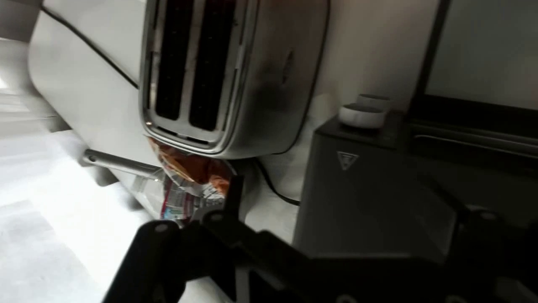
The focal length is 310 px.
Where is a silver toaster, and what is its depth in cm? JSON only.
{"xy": [232, 51], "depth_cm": 31.3}
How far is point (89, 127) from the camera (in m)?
0.688
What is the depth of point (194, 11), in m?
0.327
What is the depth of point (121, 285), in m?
0.083
